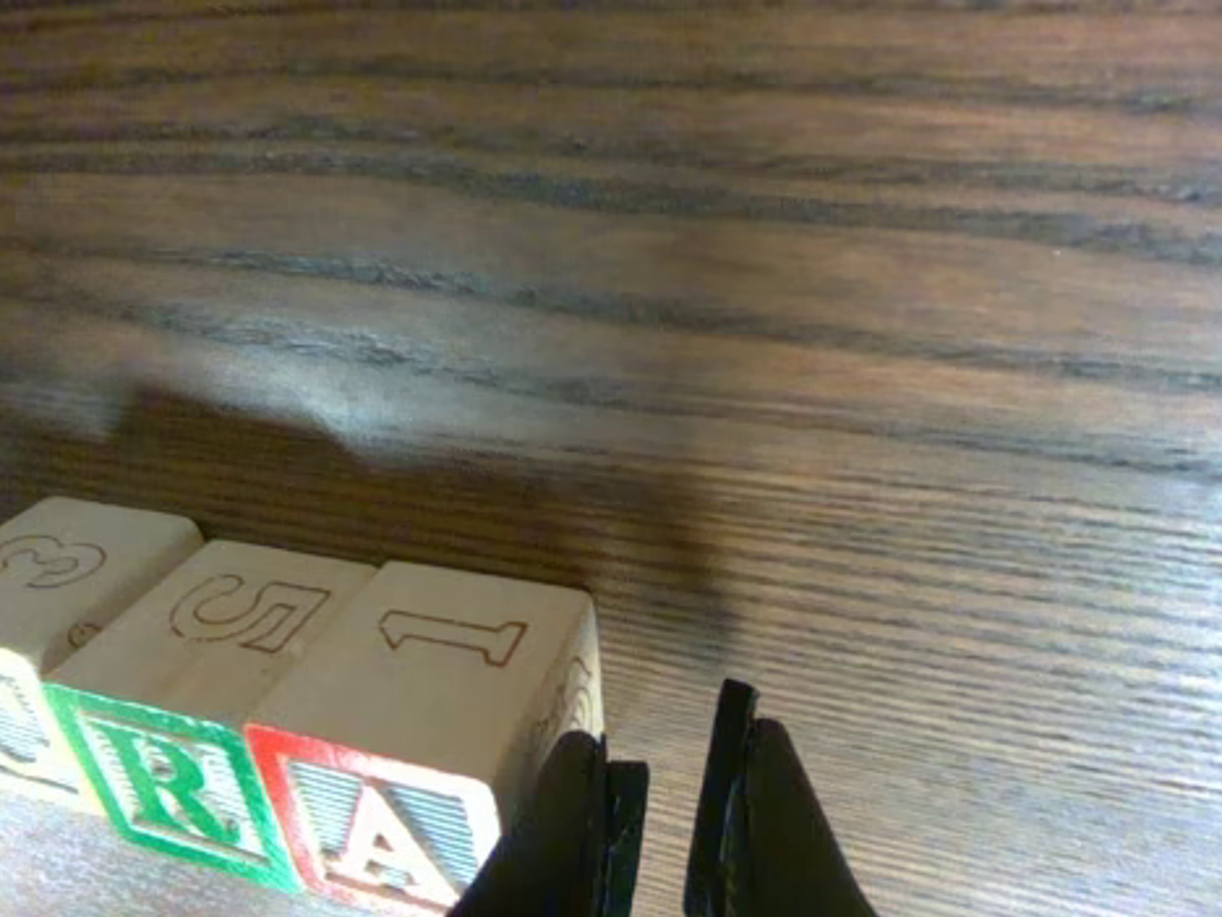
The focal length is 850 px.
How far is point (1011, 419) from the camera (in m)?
0.08
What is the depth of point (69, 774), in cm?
10.8
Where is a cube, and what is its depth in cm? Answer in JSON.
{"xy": [403, 732], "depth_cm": 8.8}
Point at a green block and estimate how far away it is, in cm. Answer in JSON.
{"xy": [165, 761], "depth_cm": 9.8}
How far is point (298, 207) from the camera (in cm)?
9.3
